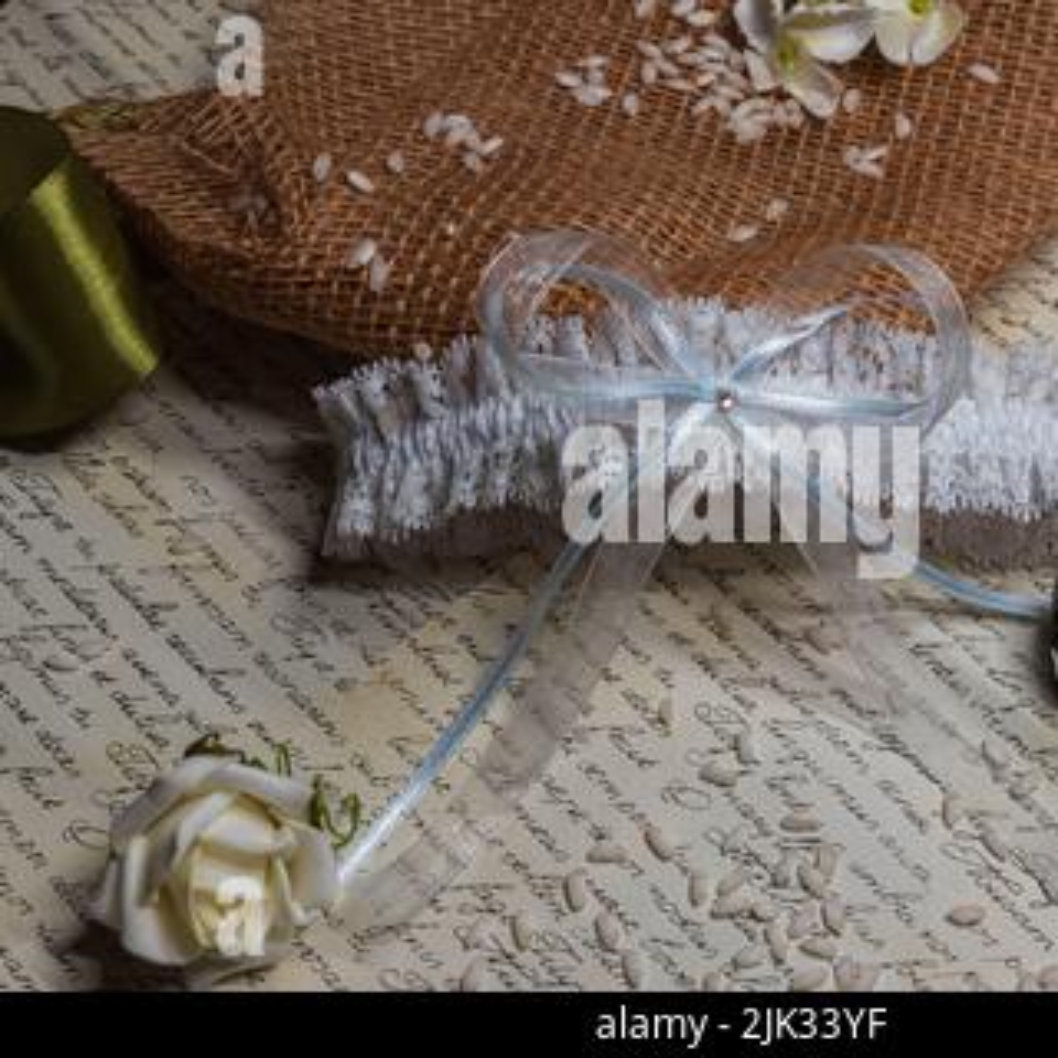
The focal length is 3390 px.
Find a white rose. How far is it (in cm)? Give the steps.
Location: (216, 867)
Edges: (94, 910), (322, 831)
Span in the image = sqrt((322 - 94)**2 + (910 - 831)**2) = 241 px
True span ~ 4.7 cm
Distance from the camera = focal length * true span / span in the image = 3390 * 4.7 / 241 = 66.1 cm
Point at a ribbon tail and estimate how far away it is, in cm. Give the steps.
Location: (517, 738)
Edges: (385, 924), (652, 547)
Span in the image = sqrt((652 - 385)**2 + (924 - 547)**2) = 462 px
True span ~ 9.7 cm
Distance from the camera = focal length * true span / span in the image = 3390 * 9.7 / 462 = 71.2 cm
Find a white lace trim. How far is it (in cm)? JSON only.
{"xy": [970, 461], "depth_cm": 70.7}
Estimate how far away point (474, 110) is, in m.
0.76
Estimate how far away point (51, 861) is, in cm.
69.6
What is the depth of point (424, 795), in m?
0.70
